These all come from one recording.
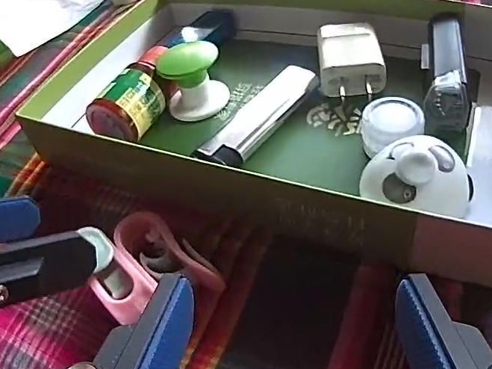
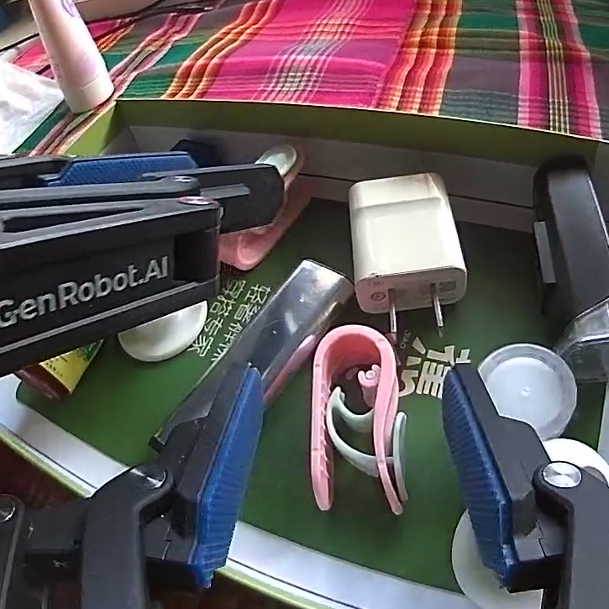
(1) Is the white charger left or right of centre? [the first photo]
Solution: right
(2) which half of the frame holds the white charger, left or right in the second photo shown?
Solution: right
